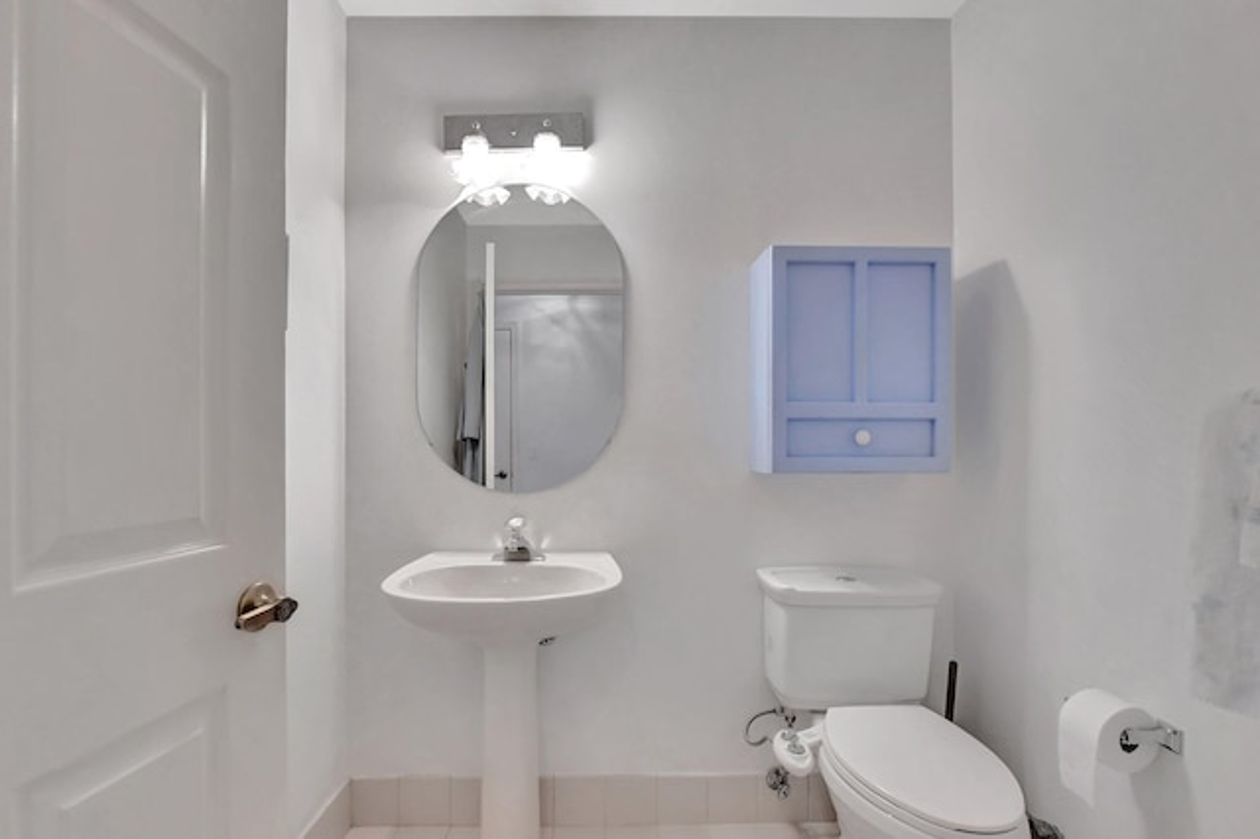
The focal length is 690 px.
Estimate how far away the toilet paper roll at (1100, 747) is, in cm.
132.0
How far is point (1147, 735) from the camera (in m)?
1.312
